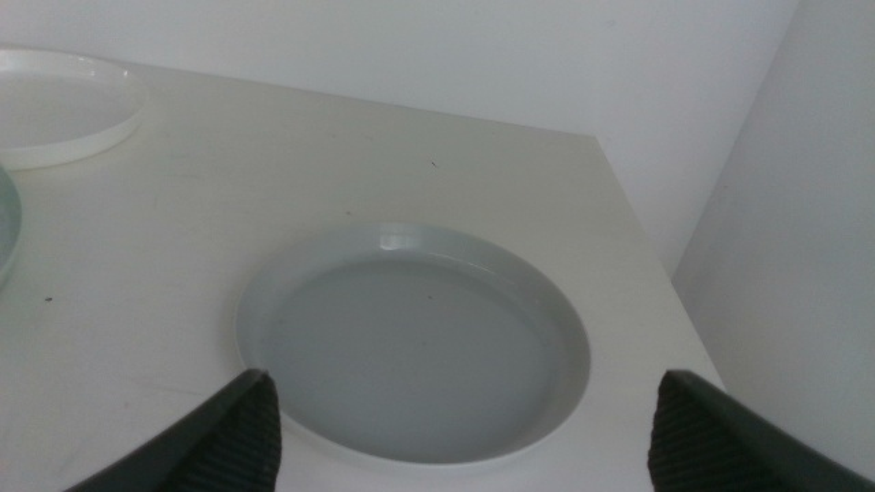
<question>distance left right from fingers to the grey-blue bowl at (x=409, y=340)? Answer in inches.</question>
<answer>Left 0.9 in.</answer>
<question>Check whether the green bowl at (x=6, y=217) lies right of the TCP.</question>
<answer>No.</answer>
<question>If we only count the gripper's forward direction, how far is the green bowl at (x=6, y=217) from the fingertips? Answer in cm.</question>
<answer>25.1 cm.</answer>
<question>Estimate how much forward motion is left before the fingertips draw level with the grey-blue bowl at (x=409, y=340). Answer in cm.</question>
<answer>20.1 cm.</answer>
